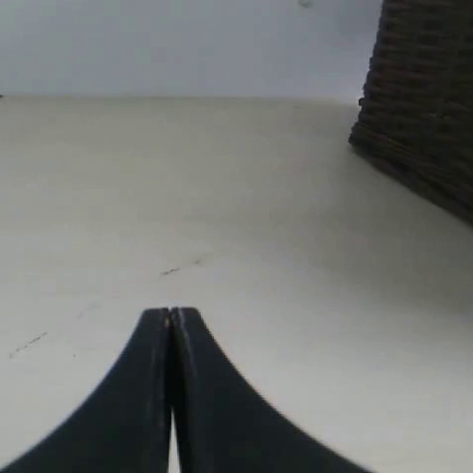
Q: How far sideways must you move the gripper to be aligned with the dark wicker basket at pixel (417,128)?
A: right 233 millimetres
